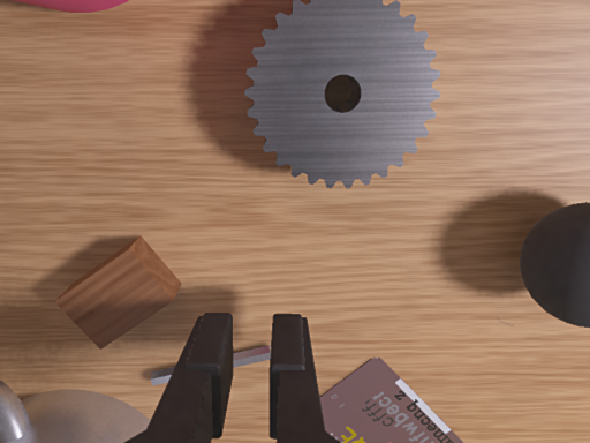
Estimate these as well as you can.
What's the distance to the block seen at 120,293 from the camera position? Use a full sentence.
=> The depth of the block seen at 120,293 is 15.9 centimeters.
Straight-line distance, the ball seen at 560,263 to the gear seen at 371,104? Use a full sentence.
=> The 3D distance between the ball seen at 560,263 and the gear seen at 371,104 comes to 7.3 centimeters.
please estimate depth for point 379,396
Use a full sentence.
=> Point 379,396 has a depth from the camera of 18.9 centimeters.
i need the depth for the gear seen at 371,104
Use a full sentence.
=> The distance between the camera and the gear seen at 371,104 comes out to 13.3 centimeters.
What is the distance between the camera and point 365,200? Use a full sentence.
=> Relative to the camera, point 365,200 sits at a depth of 16.4 centimeters.
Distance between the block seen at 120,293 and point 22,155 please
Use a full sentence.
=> The 3D distance between the block seen at 120,293 and point 22,155 comes to 5.6 centimeters.
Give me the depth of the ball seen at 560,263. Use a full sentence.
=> The ball seen at 560,263 is at a depth of 13.9 centimeters.
